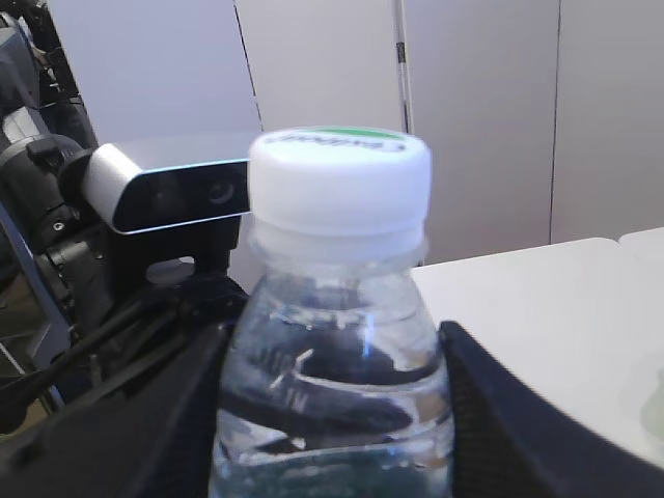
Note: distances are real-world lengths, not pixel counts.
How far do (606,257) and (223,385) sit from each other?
31.61 inches

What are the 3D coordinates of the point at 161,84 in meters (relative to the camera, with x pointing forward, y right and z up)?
(1.310, -0.442, 0.373)

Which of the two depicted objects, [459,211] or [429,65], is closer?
[429,65]

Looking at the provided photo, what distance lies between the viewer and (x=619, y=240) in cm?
81.9

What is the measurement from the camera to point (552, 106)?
140.5 centimetres

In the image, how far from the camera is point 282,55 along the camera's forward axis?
1318 mm

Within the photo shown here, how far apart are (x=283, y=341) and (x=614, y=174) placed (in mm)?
1517

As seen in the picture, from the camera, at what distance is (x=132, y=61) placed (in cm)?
127.4

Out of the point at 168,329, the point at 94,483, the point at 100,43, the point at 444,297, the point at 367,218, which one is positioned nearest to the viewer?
the point at 94,483

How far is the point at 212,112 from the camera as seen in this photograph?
1362 mm

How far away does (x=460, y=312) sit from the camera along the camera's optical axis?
28.36 inches

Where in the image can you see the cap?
(340,195)

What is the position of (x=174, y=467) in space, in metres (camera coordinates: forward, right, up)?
(0.076, -0.024, -0.035)

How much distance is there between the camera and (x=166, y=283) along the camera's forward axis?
206 mm

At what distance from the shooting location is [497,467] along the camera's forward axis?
0.076 m

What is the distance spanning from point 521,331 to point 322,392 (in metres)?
0.628

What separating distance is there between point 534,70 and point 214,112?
0.857 m

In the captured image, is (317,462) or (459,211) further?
(459,211)
